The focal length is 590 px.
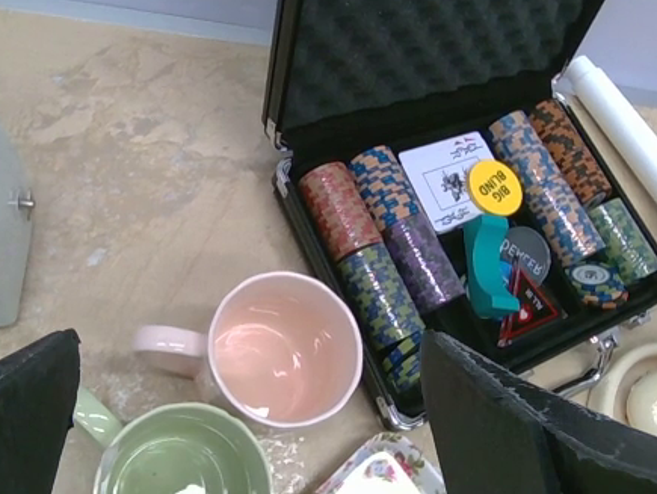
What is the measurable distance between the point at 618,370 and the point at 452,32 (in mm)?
293

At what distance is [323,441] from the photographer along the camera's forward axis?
39.5cm

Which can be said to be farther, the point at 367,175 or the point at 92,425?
the point at 367,175

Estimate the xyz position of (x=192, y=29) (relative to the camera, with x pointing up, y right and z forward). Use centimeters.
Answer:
(19.0, -11.9, 50.6)

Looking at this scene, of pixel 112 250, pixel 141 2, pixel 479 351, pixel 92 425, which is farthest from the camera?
pixel 141 2

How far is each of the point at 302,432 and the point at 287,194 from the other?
0.542ft

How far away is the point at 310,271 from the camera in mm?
440

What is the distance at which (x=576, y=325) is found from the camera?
0.459 meters

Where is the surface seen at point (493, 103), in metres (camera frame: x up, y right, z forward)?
(0.122, 0.139, 0.513)

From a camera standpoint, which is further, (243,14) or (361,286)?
(243,14)

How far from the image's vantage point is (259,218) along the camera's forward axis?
0.444 m

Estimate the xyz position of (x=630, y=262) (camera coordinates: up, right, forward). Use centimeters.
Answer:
(-1.2, 24.4, 49.5)

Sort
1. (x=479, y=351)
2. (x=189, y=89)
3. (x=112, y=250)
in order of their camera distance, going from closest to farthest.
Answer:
(x=112, y=250)
(x=479, y=351)
(x=189, y=89)

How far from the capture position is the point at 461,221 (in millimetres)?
472

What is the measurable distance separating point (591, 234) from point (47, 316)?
0.411 metres

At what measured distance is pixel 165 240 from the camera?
41.1 centimetres

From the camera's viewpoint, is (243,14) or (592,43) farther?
(592,43)

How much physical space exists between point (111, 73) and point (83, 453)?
0.932ft

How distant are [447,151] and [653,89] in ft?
1.132

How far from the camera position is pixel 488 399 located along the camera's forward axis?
103mm

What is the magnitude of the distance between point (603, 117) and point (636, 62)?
10.3cm

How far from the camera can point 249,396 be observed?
1.267ft

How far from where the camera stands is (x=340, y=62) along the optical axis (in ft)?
1.345
